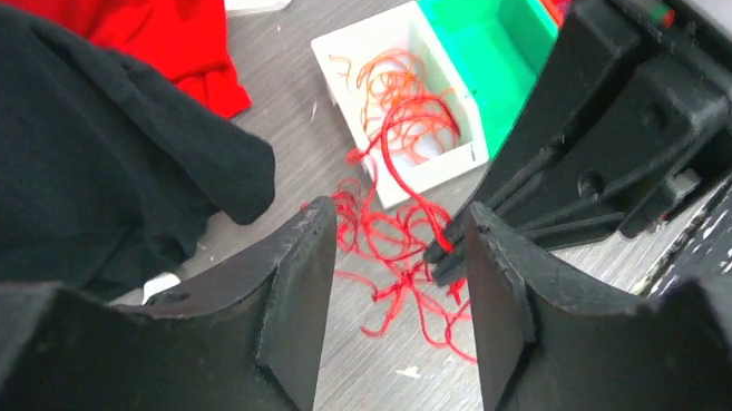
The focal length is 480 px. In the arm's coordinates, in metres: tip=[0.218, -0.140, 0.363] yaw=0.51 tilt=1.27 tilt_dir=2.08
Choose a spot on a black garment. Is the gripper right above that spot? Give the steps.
Black garment: at (88, 165)
Going straight down, the gripper lands at: (403, 304)
Error right in the image ~ -0.208 m
Error up in the image ~ 0.071 m
Image right, in the arm's axes = (cos(yaw), sin(yaw)) = (cos(0.51), sin(0.51)) = (0.873, 0.488)
Image up, in the arm's axes = (-sin(yaw), cos(yaw)) = (-0.488, 0.873)
Move = error right * image right + error up * image up = -0.208 * (0.873, 0.488) + 0.071 * (-0.488, 0.873) = (-0.216, -0.040) m
Goal = tip + move = (0.218, -0.140) + (-0.216, -0.040) = (0.002, -0.180) m
Distance to move = sqrt((-0.216)**2 + (-0.040)**2) = 0.220 m
Lined up (within 0.02 m)? 0.220 >= 0.02, so no
